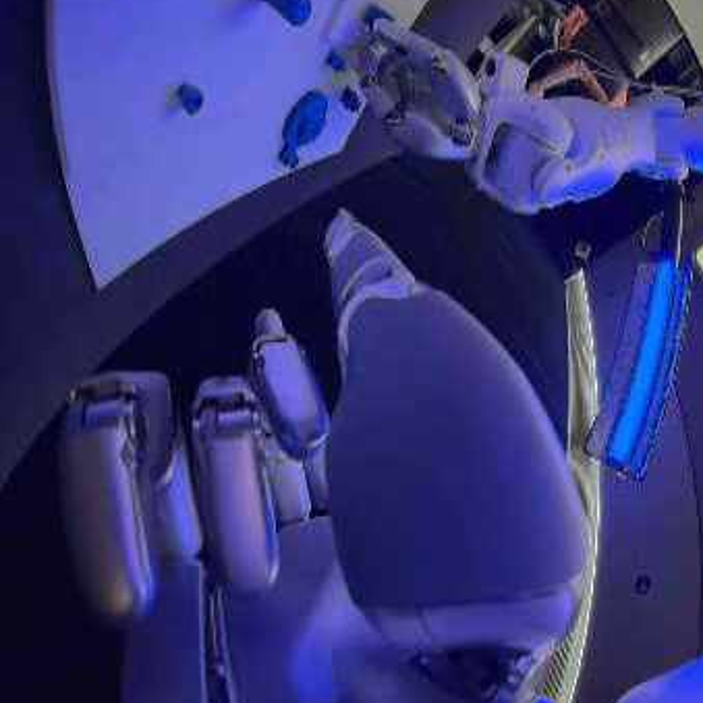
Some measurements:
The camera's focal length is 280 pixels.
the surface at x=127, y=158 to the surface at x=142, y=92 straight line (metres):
0.04
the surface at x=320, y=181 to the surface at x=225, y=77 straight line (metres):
0.33
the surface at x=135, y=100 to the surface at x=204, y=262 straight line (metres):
0.24
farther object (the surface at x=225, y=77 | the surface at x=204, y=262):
surface at x=204, y=262
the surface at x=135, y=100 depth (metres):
0.10
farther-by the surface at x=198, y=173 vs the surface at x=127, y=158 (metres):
0.07
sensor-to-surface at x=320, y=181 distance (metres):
0.46
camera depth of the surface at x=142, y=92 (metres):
0.10
